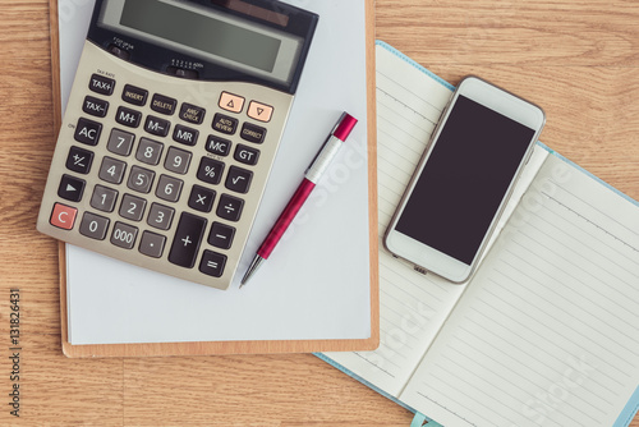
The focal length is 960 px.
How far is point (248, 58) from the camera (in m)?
0.626
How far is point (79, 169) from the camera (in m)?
0.623
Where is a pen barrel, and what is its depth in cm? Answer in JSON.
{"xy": [285, 219], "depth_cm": 65.8}
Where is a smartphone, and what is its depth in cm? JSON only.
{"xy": [463, 180], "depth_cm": 67.4}
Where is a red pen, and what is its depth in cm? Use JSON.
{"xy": [303, 191], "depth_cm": 65.9}
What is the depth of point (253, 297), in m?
0.666
